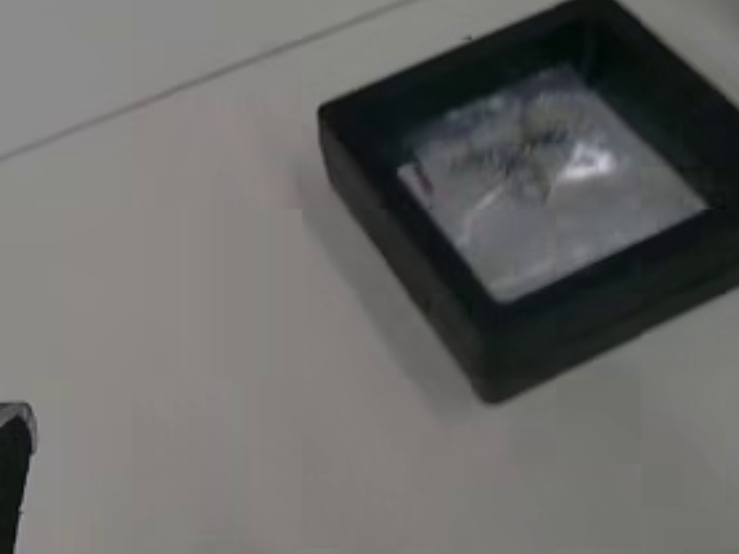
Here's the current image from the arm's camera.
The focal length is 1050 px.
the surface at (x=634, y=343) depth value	193 millimeters
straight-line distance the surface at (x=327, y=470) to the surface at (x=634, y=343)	61 millimeters
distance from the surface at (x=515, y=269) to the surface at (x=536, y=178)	21 millimeters
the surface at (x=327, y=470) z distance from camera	180 millimeters
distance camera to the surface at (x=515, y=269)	193 millimeters
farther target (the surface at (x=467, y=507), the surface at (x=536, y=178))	the surface at (x=536, y=178)
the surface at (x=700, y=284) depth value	193 millimeters
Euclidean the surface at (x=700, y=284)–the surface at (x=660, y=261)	14 millimeters
